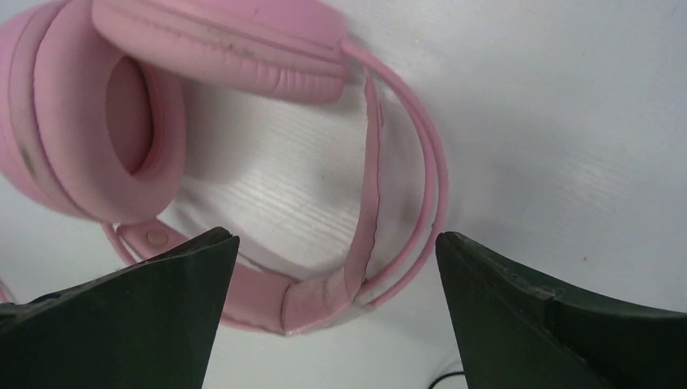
Suppose I mirror this picture across its horizontal axis. Would the ear cup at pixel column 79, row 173 then appear on the right or left?
left

Taking rightward in the camera view as positive, is the sideways position of the pink headphones minus that of the gripper positive or negative?
negative

